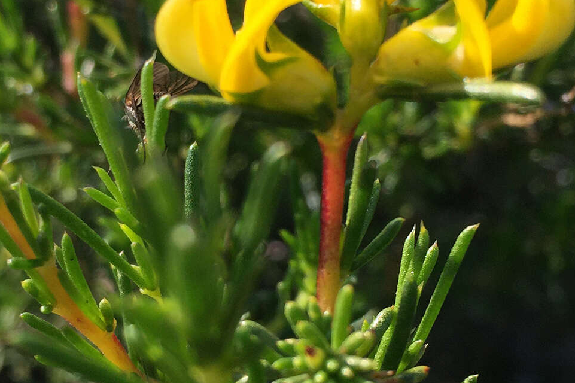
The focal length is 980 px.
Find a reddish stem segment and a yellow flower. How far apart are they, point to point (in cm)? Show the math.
Reddish stem segment: pixel (331, 218), depth ≈ 6.8 cm
Yellow flower: pixel (359, 0), depth ≈ 6.7 cm
Gap across the image ≈ 1.5 cm
Depth gap = 6.8 - 6.7 = 0.1 cm
Total distance = √(gap across the image² + depth gap²) = √(1.5² + 0.1²) = 1.5 cm
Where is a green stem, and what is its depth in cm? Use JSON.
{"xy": [28, 252], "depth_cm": 7.1}
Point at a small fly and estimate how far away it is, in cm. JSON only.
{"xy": [159, 90], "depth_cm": 7.5}
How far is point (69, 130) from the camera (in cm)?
11.0
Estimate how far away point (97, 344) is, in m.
0.07
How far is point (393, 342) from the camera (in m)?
0.07
